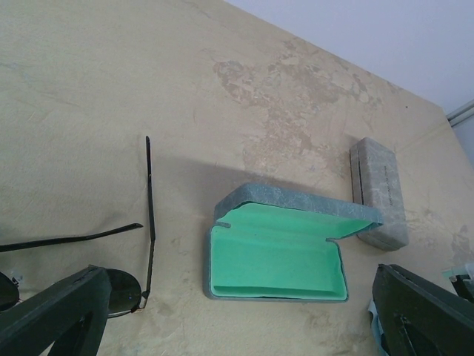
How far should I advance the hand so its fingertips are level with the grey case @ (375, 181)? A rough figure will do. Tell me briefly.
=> About 29 cm along the axis.
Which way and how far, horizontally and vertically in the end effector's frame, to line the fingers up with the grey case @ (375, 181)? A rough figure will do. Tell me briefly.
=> Move the gripper 19 cm right and 10 cm down.
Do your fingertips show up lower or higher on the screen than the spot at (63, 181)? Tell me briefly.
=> In the picture, the fingertips appear lower than the spot at (63, 181).
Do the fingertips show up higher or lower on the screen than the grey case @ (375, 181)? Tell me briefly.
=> In the image, the fingertips appear lower than the grey case @ (375, 181).
